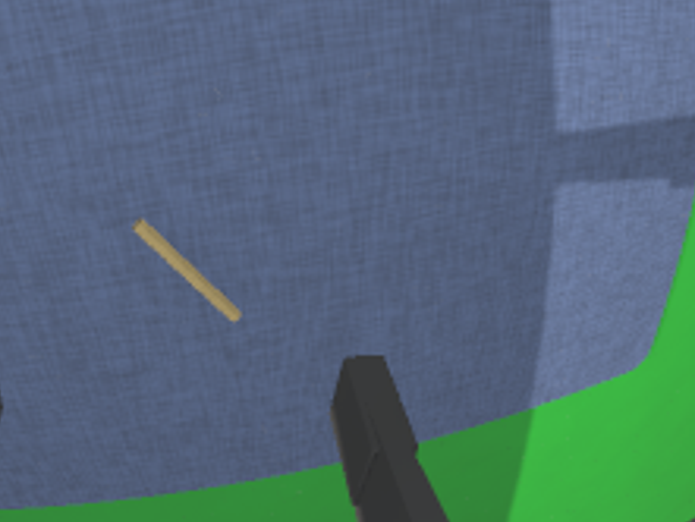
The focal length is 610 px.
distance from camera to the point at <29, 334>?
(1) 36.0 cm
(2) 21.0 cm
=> (2) 21.0 cm
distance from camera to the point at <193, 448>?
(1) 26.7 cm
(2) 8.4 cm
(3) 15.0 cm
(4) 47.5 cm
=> (1) 26.7 cm
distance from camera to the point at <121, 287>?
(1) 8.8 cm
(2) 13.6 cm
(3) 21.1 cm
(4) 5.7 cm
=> (3) 21.1 cm
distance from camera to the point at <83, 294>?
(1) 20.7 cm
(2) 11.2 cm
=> (1) 20.7 cm
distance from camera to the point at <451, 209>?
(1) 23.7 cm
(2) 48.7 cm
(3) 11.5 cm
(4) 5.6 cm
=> (1) 23.7 cm
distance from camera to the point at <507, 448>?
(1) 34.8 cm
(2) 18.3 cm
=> (1) 34.8 cm
